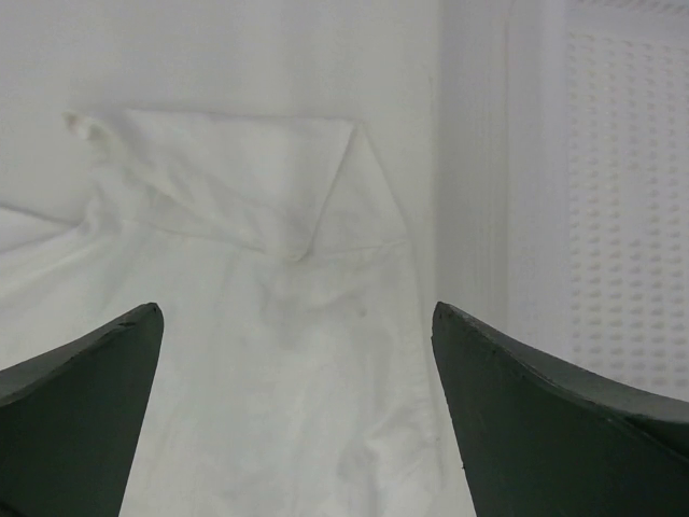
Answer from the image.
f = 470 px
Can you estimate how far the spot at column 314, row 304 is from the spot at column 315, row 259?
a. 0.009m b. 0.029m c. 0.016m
b. 0.029m

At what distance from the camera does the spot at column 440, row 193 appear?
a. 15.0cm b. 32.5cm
b. 32.5cm

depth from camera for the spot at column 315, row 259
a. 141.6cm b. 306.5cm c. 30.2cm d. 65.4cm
c. 30.2cm

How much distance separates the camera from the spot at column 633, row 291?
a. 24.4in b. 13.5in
b. 13.5in

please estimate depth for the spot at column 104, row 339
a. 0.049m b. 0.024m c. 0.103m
c. 0.103m

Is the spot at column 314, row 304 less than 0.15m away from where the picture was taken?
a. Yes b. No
b. No

